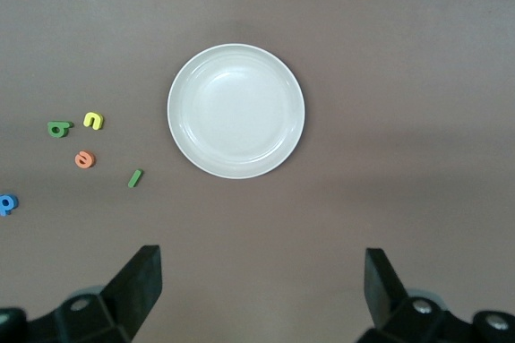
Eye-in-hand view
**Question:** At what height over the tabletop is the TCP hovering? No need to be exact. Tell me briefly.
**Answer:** To bring its tips level with the tabletop, the hand must descend 15 inches.

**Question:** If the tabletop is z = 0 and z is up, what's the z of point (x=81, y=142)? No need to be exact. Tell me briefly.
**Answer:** Measured up from the tabletop, point (x=81, y=142) is at 0 inches.

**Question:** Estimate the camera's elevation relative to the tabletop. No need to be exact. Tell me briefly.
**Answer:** The camera is 21 inches above the tabletop.

